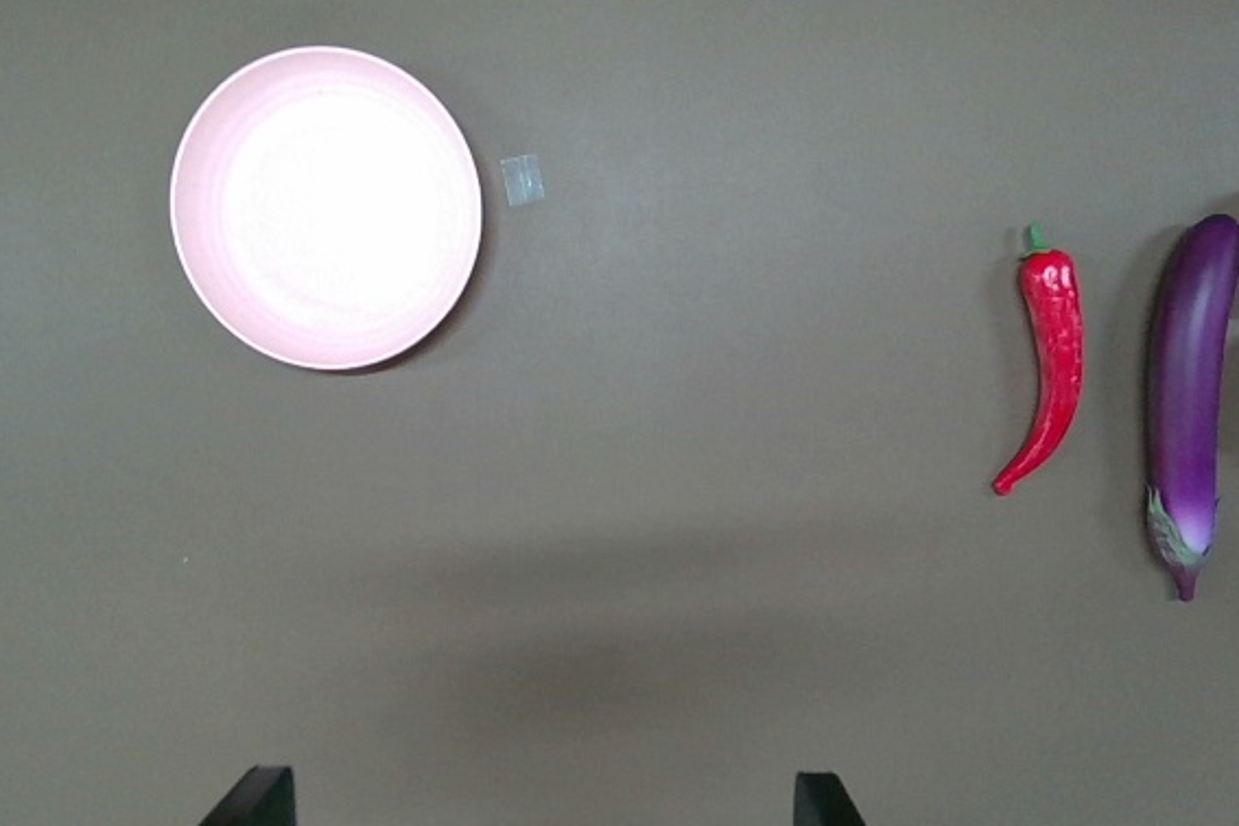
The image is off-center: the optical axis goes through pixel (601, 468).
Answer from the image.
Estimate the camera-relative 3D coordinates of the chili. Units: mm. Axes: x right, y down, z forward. (291, -65, 548)
